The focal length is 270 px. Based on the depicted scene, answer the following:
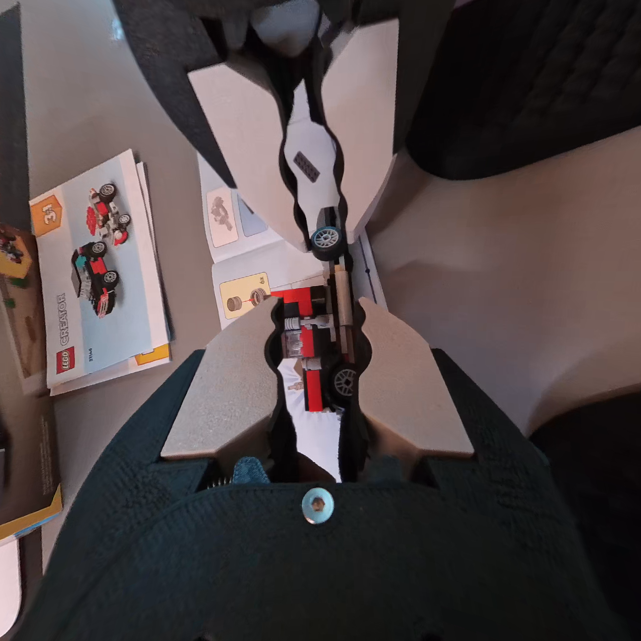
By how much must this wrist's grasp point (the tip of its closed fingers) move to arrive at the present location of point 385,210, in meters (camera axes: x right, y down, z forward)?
(0.049, -0.072, 0.057)

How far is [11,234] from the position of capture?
25.5cm

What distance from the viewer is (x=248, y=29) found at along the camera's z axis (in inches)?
3.68

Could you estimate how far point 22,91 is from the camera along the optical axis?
0.32m

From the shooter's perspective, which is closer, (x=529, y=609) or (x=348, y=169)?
(x=529, y=609)

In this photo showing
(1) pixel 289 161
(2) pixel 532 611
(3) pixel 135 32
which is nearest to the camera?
(2) pixel 532 611

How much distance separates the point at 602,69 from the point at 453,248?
0.13 meters

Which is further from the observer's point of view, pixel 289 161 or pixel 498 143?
pixel 289 161

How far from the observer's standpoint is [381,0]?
7.7cm

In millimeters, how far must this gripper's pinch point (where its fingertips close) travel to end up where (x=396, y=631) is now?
120

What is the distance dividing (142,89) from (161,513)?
1.257 feet

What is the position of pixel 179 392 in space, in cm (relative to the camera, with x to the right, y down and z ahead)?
(-4.0, 2.1, 7.7)

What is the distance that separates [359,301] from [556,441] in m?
0.14

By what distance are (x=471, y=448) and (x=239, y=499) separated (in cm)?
5.2

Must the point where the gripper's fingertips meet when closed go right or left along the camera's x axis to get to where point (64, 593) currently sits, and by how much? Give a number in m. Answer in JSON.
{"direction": "left", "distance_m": 0.040}

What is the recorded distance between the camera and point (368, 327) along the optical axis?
0.10 meters

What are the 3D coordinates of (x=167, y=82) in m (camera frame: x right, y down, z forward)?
(-0.050, -0.078, 0.088)

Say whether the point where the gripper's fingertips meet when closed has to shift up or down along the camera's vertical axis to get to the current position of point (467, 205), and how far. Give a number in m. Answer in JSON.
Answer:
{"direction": "up", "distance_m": 0.071}

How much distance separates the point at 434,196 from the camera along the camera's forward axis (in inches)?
7.64

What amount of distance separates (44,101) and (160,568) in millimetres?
486

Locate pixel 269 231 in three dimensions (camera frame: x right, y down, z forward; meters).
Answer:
(-0.041, -0.072, 0.218)

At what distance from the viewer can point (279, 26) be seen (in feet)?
0.31

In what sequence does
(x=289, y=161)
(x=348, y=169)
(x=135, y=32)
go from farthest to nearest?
(x=289, y=161) > (x=348, y=169) > (x=135, y=32)

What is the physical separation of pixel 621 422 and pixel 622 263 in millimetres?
94

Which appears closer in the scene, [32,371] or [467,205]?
[467,205]

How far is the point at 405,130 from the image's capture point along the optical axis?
0.346ft

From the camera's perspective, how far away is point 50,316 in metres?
0.25
